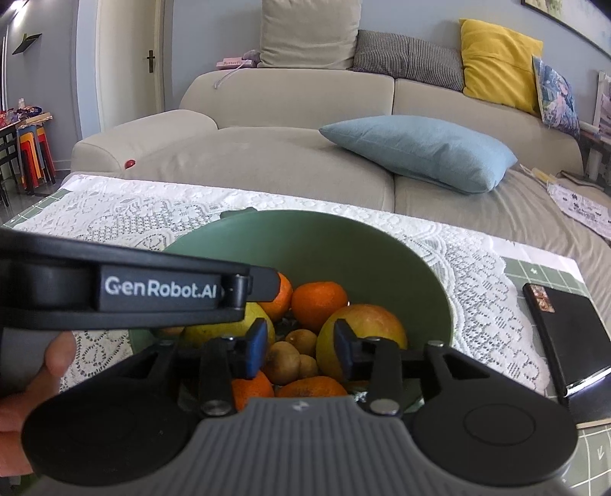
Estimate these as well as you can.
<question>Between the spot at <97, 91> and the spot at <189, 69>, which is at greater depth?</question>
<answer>the spot at <97, 91></answer>
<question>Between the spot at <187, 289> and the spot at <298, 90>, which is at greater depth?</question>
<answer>the spot at <298, 90></answer>
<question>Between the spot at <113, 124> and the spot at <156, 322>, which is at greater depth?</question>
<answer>the spot at <113, 124></answer>
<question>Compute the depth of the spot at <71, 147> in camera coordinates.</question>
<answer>approximately 173 cm</answer>
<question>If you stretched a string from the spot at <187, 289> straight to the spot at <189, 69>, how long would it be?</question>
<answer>approximately 170 cm</answer>
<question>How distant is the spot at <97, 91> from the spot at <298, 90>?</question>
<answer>approximately 188 cm</answer>
